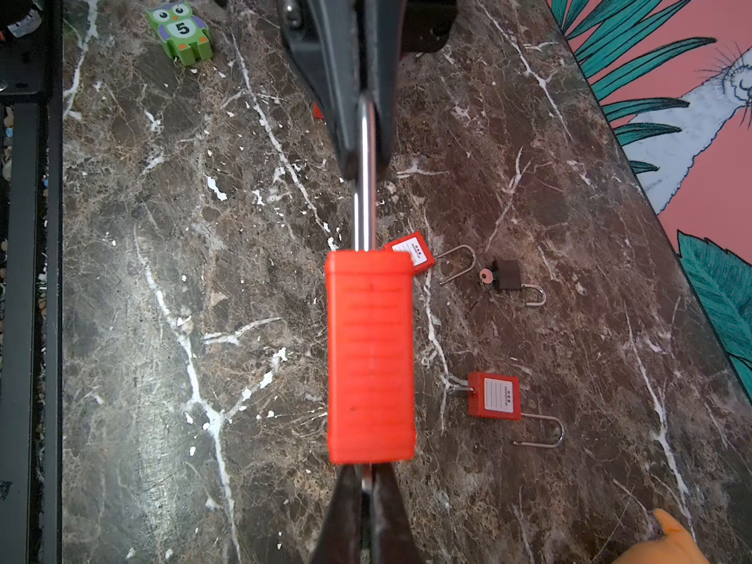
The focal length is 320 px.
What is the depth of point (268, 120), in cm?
37.4
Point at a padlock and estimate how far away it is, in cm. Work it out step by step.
Pixel: (502, 277)
Endpoints: (490, 267), (546, 295)
Size in the image = sqrt((546 - 490)**2 + (295 - 267)**2) = 63 px
True size ~ 7.6 cm
Depth = focal length * true size / size in the image = 320 * 7.6 / 63 = 38.6 cm
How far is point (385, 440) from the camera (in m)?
0.073
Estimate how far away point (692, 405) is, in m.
0.369
